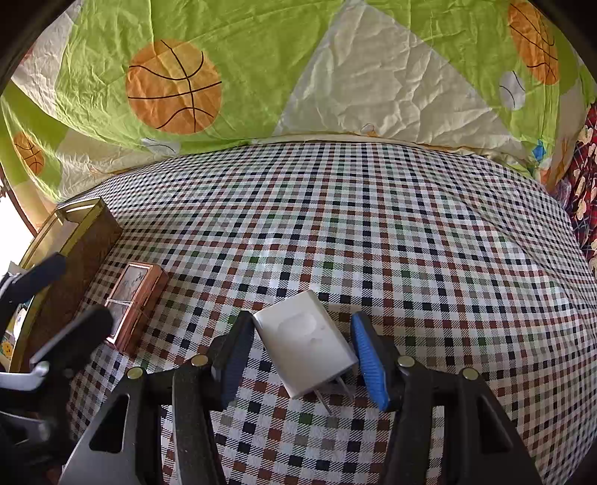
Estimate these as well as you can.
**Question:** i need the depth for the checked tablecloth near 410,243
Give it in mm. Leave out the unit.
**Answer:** 164

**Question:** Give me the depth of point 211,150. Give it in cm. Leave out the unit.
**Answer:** 30.2

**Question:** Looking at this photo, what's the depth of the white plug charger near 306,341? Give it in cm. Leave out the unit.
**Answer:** 10.2

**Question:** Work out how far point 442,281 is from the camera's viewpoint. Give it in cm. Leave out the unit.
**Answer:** 13.9

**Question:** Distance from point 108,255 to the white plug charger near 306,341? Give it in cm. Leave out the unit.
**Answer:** 23.8

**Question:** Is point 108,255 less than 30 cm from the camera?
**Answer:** Yes

